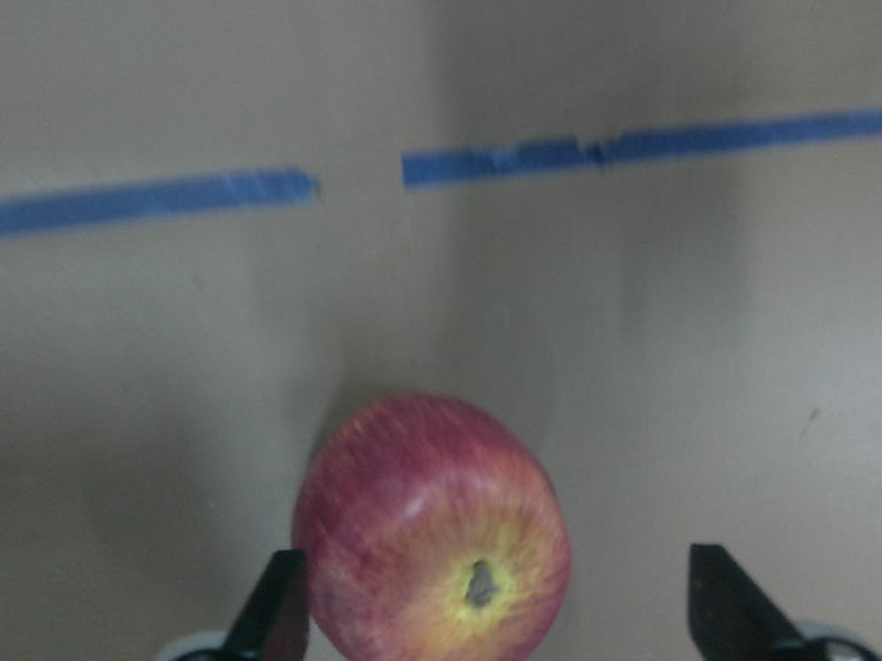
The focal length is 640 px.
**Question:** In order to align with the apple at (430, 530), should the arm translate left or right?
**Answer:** left

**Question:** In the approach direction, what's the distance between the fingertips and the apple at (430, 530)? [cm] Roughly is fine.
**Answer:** 1

